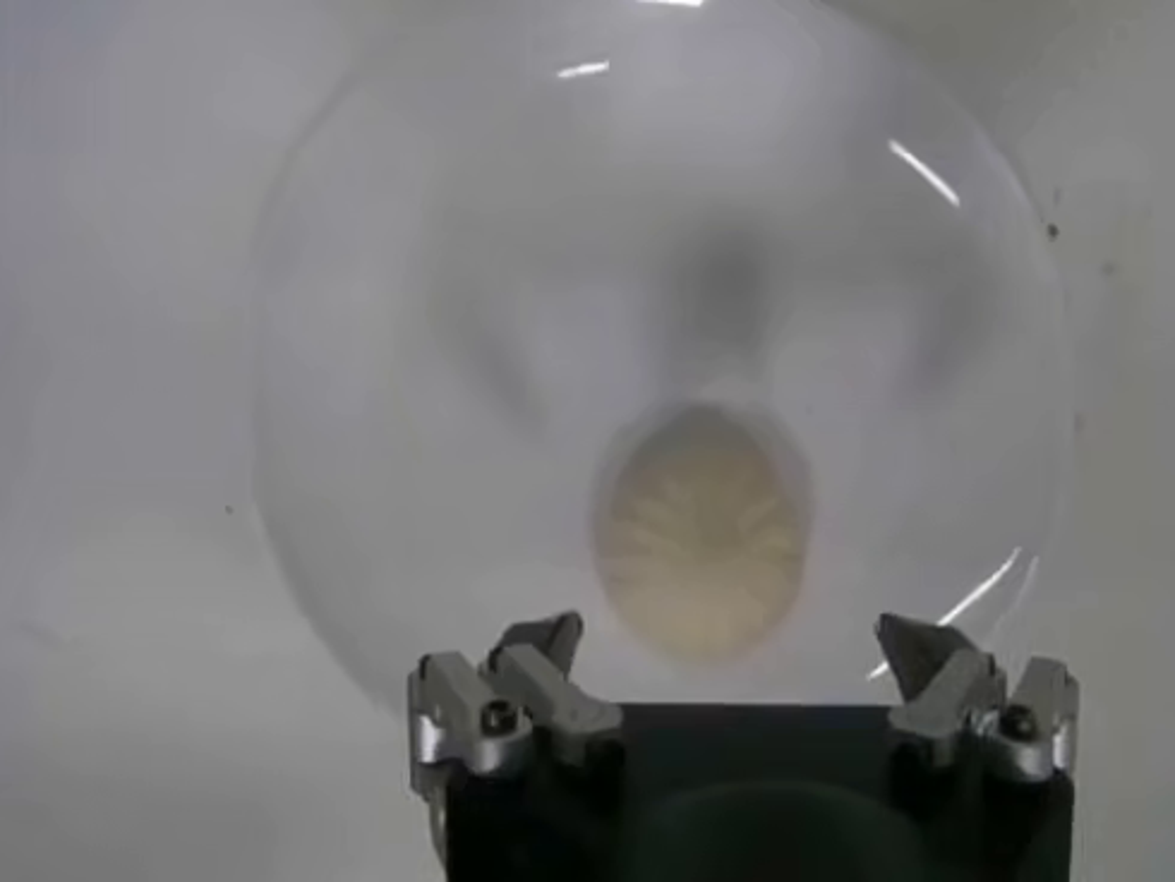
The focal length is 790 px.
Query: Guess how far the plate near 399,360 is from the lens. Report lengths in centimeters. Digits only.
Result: 29.2
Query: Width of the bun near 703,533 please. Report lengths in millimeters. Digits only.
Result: 87
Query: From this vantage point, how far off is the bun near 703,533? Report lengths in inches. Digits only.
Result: 12.1
